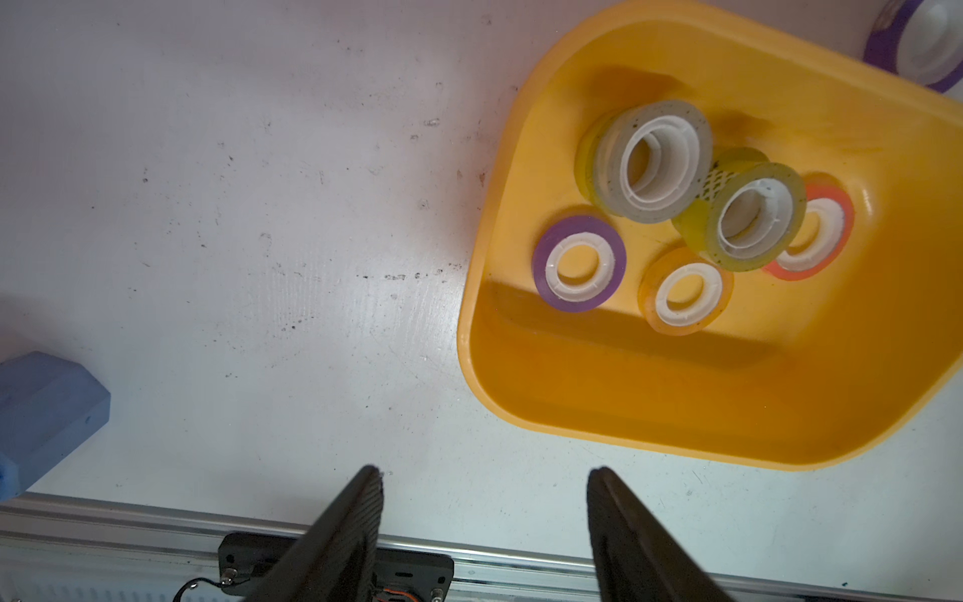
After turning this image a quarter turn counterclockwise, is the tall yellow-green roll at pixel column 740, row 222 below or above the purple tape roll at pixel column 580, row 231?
above
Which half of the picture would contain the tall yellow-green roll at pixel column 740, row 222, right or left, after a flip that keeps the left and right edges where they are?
right
